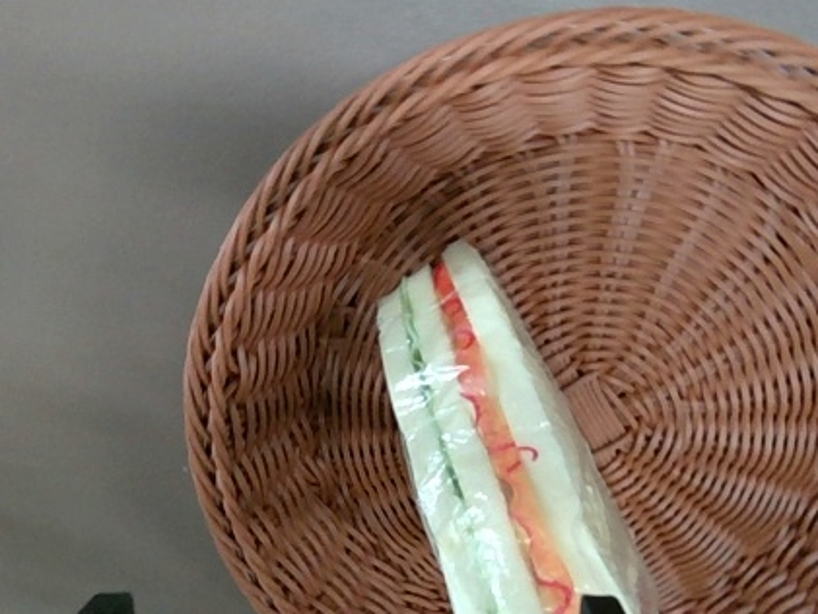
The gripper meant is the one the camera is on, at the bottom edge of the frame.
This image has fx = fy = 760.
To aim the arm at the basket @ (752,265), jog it 13.8 centimetres to the right and 6.9 centimetres up.
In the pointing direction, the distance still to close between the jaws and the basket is 13.1 centimetres.
